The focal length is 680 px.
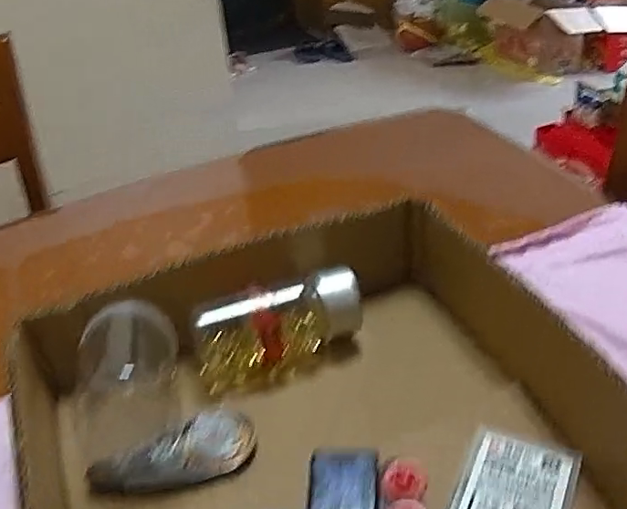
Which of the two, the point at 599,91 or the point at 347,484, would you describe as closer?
the point at 347,484

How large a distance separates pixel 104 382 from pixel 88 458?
0.130 ft

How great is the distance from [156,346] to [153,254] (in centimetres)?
17.7

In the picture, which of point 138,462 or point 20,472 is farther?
point 138,462

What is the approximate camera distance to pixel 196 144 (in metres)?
2.268

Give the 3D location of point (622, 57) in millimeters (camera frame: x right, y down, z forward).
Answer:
(1578, -1055, 3132)

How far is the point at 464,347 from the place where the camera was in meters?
0.385

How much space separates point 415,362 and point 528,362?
69 mm

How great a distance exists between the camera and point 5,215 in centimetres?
206.8

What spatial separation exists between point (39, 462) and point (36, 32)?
1.864 metres

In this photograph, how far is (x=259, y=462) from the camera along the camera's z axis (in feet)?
1.072

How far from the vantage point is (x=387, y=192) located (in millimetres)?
576

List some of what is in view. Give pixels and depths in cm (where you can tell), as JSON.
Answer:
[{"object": "printed card", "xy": [510, 503], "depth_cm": 27.6}, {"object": "clear cup", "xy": [131, 345]}, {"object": "cardboard box", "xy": [554, 327], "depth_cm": 30.9}]

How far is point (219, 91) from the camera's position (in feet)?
7.252

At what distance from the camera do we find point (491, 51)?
3291 millimetres

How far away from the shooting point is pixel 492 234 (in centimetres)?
51.2

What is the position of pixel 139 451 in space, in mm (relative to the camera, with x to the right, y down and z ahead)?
(-85, 96, 316)

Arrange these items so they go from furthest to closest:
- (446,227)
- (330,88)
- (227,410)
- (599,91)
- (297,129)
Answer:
(330,88)
(297,129)
(599,91)
(446,227)
(227,410)
